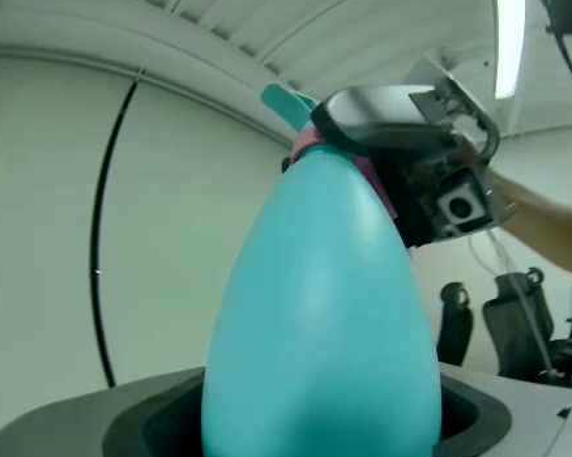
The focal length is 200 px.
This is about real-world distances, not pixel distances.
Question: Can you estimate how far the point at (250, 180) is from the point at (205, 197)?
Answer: Approx. 37.8 cm.

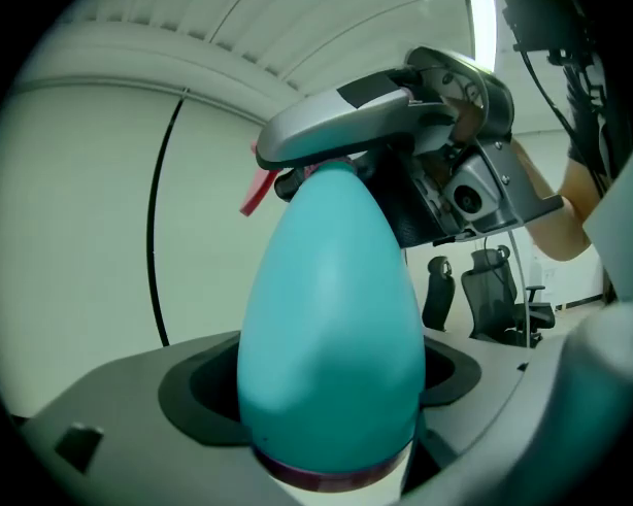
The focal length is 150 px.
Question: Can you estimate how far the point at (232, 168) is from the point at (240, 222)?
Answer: Approx. 40.3 cm.

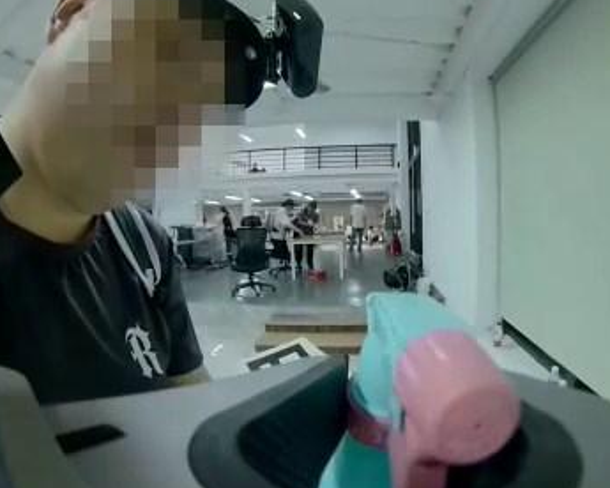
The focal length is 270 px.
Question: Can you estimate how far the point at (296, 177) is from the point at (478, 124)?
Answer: Approx. 377.4 cm.

